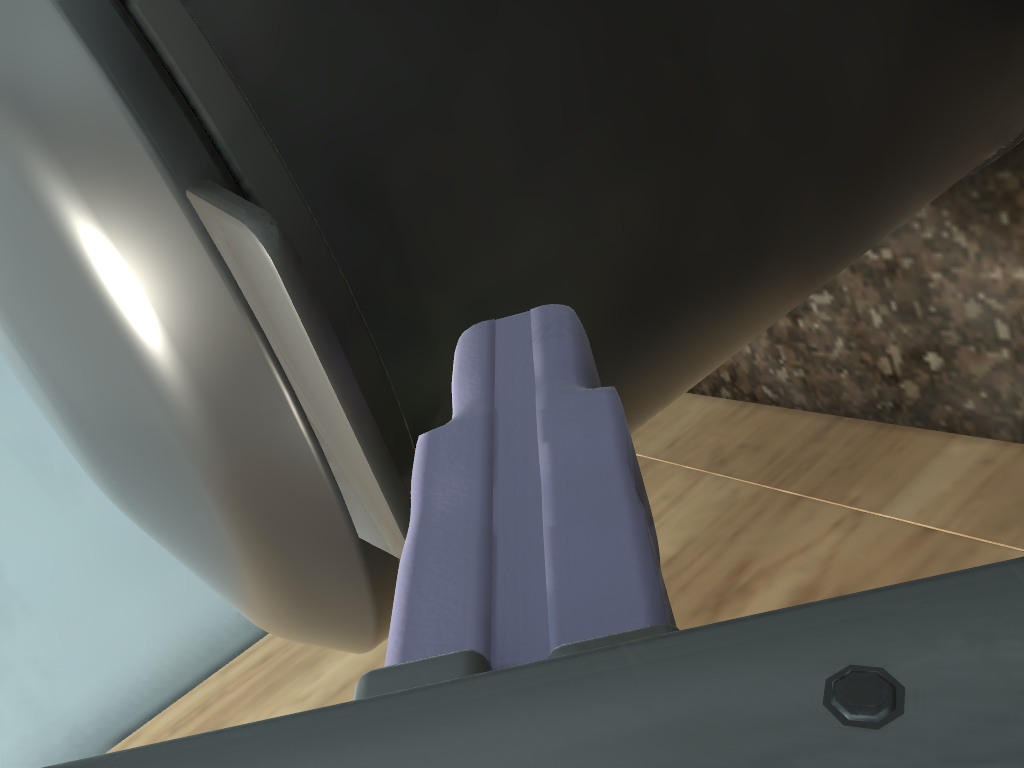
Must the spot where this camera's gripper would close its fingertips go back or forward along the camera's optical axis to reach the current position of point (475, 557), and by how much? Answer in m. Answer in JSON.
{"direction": "back", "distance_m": 0.055}

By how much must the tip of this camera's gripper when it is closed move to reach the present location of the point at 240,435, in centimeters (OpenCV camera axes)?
(-5.4, 1.3, 2.0)

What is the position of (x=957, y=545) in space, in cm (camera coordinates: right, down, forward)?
(21.4, 7.8, 44.4)

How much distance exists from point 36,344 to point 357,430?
8.9 centimetres

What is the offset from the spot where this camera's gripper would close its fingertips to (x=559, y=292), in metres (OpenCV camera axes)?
(0.007, -0.017, 0.051)

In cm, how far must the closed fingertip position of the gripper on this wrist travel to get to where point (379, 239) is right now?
4.3

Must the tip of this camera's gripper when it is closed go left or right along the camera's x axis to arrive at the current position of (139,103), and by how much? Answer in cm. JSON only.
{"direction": "left", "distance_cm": 6.4}

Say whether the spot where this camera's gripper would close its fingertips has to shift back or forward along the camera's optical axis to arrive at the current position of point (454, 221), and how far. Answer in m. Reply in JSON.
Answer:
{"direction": "forward", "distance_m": 0.030}

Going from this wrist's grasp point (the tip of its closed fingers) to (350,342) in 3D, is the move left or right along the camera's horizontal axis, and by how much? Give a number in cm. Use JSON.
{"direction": "left", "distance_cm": 3.3}

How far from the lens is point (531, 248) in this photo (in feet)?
0.64

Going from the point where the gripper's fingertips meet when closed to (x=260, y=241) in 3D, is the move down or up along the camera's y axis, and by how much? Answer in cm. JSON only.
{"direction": "up", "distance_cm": 1.8}

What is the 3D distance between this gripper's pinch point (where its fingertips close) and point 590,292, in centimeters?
6.2

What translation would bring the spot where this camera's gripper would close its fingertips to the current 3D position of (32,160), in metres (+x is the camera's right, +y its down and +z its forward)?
(-0.085, -0.035, 0.006)

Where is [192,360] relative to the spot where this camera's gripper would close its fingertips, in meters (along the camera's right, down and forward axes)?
(-0.060, -0.001, 0.013)

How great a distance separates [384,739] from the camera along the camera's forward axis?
0.211 feet

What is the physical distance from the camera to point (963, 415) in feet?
1.68

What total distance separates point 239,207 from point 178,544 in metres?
0.12

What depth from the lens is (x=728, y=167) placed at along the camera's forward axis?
0.23 meters

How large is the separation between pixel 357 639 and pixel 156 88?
0.14m

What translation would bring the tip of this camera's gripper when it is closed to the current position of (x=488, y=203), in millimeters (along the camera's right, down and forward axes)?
(-8, -33, 34)
